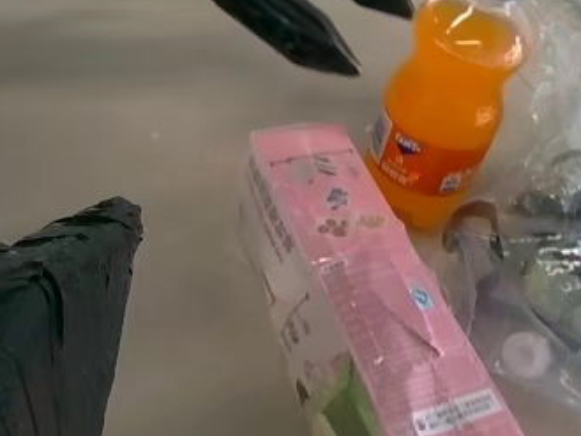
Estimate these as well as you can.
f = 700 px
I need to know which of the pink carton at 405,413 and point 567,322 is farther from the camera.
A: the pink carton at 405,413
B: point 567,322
B

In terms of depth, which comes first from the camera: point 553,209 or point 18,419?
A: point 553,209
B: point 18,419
B

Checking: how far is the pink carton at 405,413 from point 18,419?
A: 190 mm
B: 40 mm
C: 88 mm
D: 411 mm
A

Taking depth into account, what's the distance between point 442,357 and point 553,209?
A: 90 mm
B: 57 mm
A

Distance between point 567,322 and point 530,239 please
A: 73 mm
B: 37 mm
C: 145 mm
B

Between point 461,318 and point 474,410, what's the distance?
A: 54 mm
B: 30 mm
A

